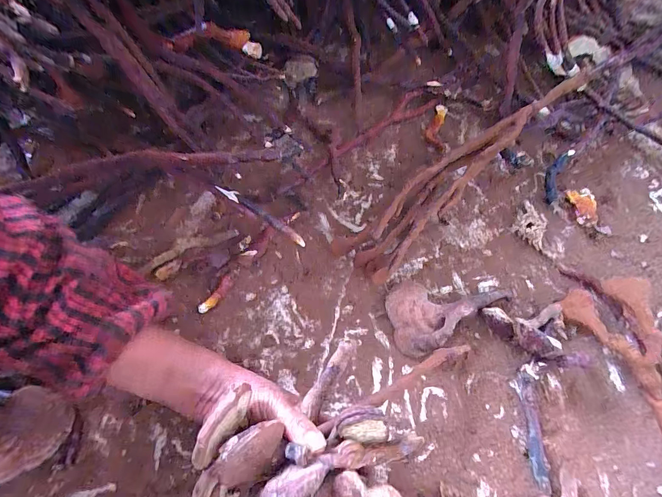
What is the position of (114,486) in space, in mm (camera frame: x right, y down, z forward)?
(-207, 227, 341)

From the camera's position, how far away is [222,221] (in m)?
0.446

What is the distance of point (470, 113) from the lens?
1.724ft

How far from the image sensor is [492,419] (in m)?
0.358

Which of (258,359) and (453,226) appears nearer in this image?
(258,359)

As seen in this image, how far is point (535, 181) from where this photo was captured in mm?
484

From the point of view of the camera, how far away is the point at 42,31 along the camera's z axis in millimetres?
312

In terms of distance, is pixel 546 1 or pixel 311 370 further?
pixel 546 1

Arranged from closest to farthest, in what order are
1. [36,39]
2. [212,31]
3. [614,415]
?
[36,39] < [614,415] < [212,31]

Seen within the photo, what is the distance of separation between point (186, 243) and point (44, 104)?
0.266 m

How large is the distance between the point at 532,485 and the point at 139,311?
397 millimetres

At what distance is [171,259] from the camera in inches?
16.75

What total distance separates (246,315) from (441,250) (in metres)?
0.257

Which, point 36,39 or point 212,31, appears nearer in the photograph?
point 36,39

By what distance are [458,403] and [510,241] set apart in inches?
8.48

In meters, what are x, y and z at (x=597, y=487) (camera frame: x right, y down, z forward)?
(0.260, 0.233, 0.332)

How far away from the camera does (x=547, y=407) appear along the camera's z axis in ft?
1.181

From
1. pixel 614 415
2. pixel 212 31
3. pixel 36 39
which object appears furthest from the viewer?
pixel 212 31

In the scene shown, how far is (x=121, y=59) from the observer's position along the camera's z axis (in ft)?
1.274

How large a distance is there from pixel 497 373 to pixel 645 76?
59.9 cm

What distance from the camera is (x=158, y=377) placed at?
0.974ft

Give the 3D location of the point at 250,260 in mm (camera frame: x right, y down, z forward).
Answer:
(-98, 14, 425)

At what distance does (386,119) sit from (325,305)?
0.981 feet
